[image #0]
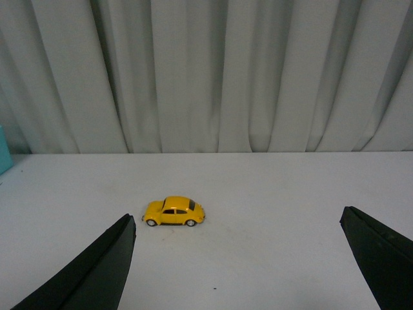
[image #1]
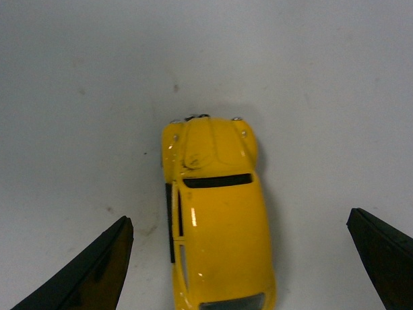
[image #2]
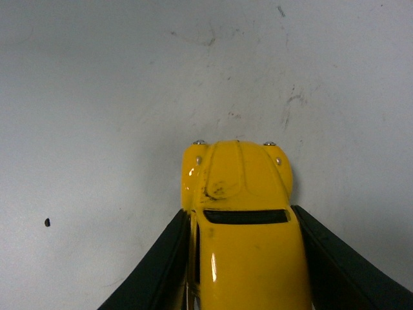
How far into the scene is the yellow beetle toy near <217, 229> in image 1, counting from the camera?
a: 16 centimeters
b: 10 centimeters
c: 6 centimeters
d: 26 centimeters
b
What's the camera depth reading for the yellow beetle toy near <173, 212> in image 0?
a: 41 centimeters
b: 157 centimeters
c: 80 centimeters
a
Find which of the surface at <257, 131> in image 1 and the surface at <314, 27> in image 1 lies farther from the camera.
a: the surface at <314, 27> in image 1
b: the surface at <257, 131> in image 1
a
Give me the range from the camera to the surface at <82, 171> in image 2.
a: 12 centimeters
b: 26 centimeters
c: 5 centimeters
a
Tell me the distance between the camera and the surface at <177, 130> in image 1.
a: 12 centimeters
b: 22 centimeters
a
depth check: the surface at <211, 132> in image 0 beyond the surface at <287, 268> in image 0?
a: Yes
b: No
a
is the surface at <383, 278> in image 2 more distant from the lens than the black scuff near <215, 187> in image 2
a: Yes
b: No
b
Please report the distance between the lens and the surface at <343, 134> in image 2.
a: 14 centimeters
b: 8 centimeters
a
